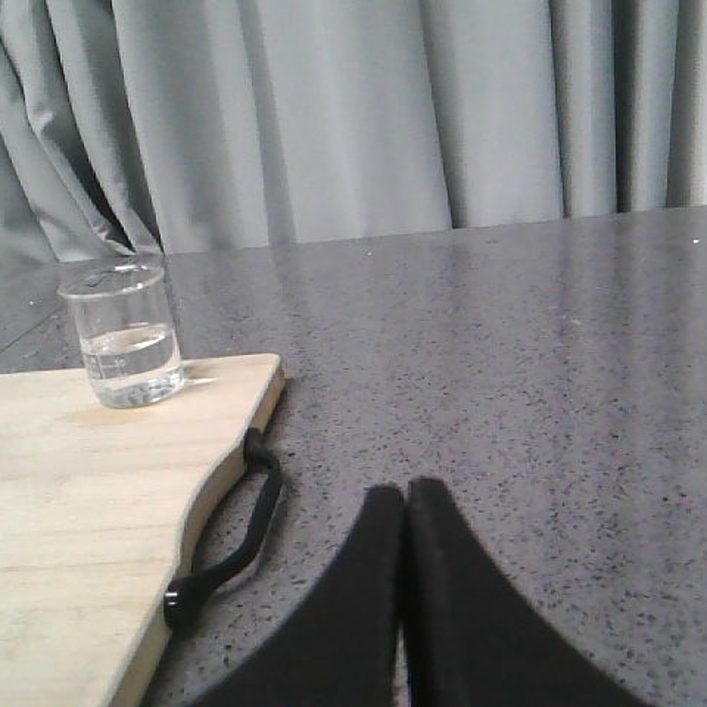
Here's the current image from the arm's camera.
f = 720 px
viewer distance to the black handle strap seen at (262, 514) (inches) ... 10.7
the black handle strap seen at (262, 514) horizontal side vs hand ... left
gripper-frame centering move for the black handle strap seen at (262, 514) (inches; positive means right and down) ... [-2.2, 3.4]
